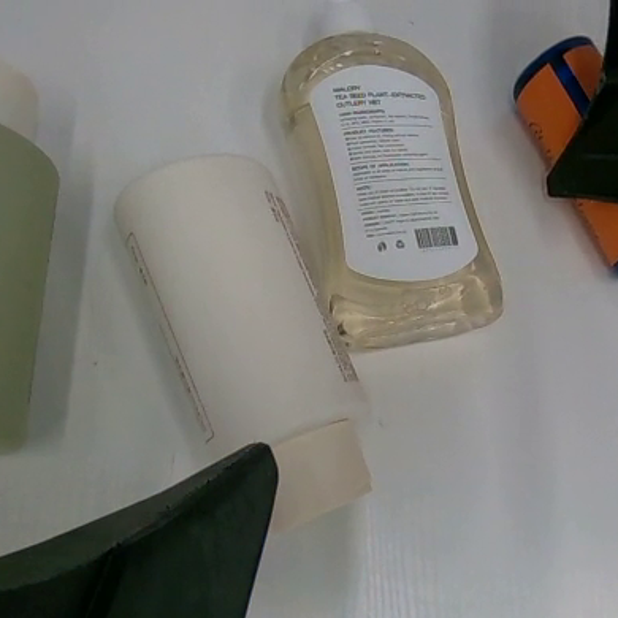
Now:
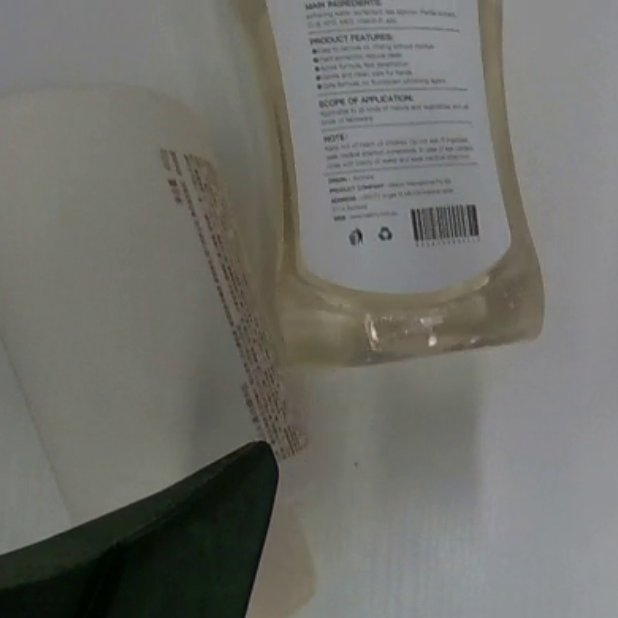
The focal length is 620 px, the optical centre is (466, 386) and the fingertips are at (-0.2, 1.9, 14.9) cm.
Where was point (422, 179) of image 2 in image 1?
[419, 211]
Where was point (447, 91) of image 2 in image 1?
[429, 160]
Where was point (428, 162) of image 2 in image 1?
[422, 201]
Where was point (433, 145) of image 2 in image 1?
[423, 191]
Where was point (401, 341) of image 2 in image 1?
[415, 315]
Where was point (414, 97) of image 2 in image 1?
[409, 163]
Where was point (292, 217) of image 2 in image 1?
[337, 238]
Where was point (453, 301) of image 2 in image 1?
[447, 286]
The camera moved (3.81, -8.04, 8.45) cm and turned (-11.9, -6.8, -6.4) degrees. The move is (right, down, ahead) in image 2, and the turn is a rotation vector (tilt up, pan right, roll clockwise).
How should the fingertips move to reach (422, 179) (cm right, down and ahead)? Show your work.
Match in image 1: (419, 211)
Lens distortion: small
With the camera's turn undone = (419, 211) rotated by (11.9, 6.8, 6.4) degrees = (521, 61)
Parallax in y = 61 - 179 = -118 px
Pixels from centre = 61 - 386 = -325 px
Depth = (focal length * move down - pixels from centre * move ahead) / parallax = (620 * (-8.04) - (-325) * 8.45) / (-118) = (-4984.8 - (-2746.25)) / (-118) = -2238.55 / (-118) = 19.0 cm
Right of the camera = (x - centre x) * depth / focal length = (422 - 466) * 19.0 / 620 = -1.3 cm
Down from the camera = (y - centre y) * depth / focal length = (179 - 386) * 19.0 / 620 = -6.3 cm
Offset = (right, down, depth) - fingertips = (-1.3, -6.3, 19.0) - (-0.2, 1.9, 14.9) = (-1.1, -8.2, 4.1) cm
Would closing now pinch that exact spot? no
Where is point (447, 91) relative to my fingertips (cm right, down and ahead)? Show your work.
Match in image 1: (429, 160)
Lens distortion: small
With the camera's turn undone = (429, 160) rotated by (11.9, 6.8, 6.4) degrees = (539, 0)
Parallax in x = 539 - 447 = 92 px
Pixels from centre = 539 - 466 = 73 px
Depth = (focal length * move right - pixels from centre * move ahead) / parallax = (620 * 3.81 - 73 * 8.45) / 92 = (2362.2 - 616.85) / 92 = 1745.35 / 92 = 19.0 cm
Right of the camera = (x - centre x) * depth / focal length = (447 - 466) * 19.0 / 620 = -0.6 cm
Down from the camera = (y - centre y) * depth / focal length = (91 - 386) * 19.0 / 620 = -9.0 cm
Offset = (right, down, depth) - fingertips = (-0.6, -9.0, 19.0) - (-0.2, 1.9, 14.9) = (-0.4, -10.9, 4.1) cm
Would closing now pinch that exact spot? no
